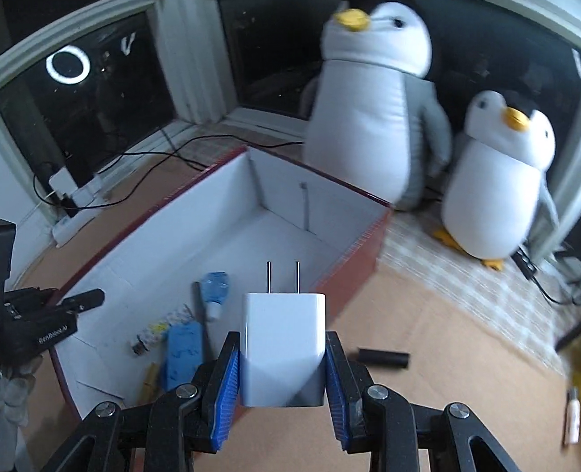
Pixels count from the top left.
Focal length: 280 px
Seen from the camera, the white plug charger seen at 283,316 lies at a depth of 10.3cm.
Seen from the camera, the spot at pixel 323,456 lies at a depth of 18.2cm.
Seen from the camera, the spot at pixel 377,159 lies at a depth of 29.9cm.
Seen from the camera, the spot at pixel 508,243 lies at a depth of 25.4cm.
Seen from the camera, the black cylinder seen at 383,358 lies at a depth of 22.7cm.
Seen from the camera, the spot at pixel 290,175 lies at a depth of 30.2cm.
